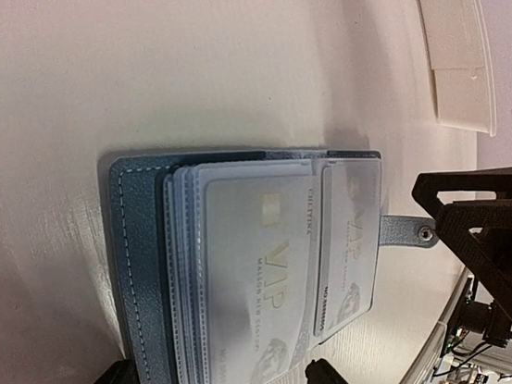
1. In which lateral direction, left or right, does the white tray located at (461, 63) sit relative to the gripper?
right
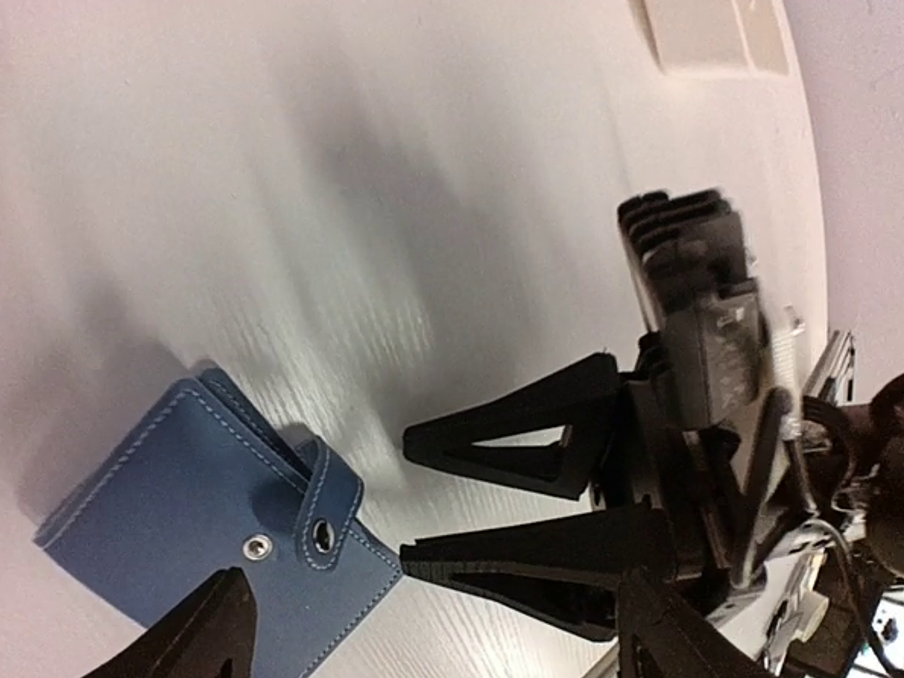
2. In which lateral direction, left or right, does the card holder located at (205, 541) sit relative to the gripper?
left
